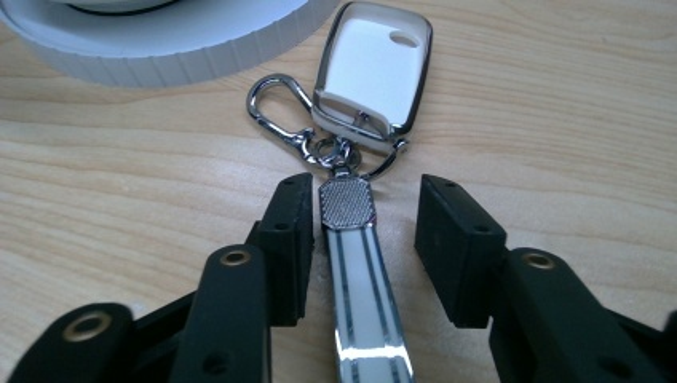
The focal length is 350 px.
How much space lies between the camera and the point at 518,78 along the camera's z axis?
0.145m

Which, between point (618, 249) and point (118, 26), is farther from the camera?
point (118, 26)

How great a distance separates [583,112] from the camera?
136 mm

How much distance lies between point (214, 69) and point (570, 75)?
149 mm

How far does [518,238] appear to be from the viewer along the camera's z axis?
0.365 ft

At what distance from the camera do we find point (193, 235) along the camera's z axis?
0.112 meters

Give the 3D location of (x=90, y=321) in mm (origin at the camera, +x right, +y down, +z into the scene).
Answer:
(-39, 20, 54)

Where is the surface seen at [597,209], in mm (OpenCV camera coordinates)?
(88, 6, 116)

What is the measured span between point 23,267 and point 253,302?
0.324 ft

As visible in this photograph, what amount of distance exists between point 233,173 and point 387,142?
0.179ft

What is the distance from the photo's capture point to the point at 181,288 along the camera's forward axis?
104 mm

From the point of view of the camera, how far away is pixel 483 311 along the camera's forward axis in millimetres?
74

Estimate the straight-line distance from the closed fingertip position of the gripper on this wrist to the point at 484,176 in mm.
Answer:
46

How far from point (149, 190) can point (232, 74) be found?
6.0cm

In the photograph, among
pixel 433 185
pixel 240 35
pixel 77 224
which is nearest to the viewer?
pixel 433 185

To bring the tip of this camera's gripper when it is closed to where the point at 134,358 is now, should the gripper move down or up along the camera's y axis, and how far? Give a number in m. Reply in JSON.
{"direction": "down", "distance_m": 0.019}

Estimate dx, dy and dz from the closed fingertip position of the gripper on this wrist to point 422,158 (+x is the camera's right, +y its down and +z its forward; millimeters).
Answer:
(22, -20, 13)

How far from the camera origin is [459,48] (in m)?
0.154

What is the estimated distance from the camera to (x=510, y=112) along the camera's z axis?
13.6cm

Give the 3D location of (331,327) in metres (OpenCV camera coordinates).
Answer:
(-0.002, 0.039, 0.098)

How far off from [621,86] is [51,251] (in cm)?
22.1

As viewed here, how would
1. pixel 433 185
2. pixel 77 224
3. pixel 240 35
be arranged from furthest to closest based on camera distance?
pixel 240 35 → pixel 77 224 → pixel 433 185

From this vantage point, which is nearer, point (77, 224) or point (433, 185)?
point (433, 185)

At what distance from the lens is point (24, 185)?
0.121 metres

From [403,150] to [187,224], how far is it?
0.259 ft

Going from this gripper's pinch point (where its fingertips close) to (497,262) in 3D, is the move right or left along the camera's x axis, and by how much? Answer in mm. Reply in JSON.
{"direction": "right", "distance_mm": 24}
